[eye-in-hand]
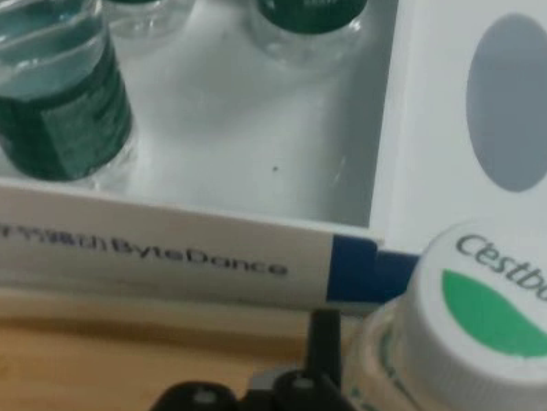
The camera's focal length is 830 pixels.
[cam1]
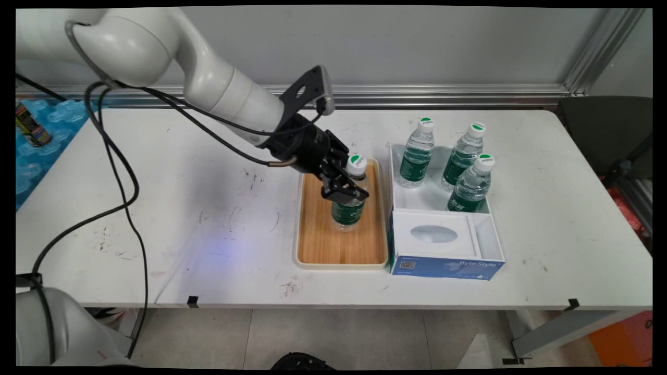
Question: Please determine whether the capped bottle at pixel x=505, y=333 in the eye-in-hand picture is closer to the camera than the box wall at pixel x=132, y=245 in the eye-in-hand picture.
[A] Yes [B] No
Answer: A

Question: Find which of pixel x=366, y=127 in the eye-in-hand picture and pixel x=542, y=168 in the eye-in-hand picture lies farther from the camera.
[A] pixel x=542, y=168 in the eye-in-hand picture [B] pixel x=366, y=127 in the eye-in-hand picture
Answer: B

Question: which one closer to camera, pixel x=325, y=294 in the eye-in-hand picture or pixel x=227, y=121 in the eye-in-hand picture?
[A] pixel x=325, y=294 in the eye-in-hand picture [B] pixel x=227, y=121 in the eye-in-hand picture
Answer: A

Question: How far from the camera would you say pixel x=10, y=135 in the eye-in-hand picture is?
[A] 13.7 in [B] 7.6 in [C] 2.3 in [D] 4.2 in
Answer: A

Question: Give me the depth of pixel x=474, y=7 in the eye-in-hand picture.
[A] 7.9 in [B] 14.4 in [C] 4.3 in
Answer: B

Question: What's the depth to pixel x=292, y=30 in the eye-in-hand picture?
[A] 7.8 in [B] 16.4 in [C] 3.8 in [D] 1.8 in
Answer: B

